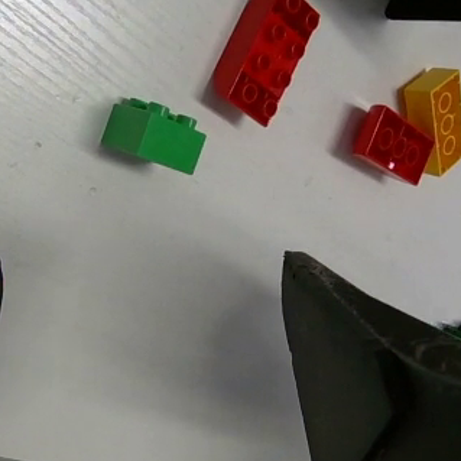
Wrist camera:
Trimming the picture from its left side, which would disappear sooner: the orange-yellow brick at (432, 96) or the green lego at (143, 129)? the green lego
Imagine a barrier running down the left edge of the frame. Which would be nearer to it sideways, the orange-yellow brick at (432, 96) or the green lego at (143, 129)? the green lego
